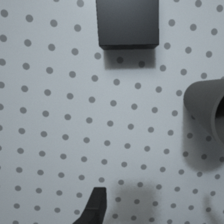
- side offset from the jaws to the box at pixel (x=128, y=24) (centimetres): left 4.7
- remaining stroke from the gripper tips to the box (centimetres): 10.5
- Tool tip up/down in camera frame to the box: up
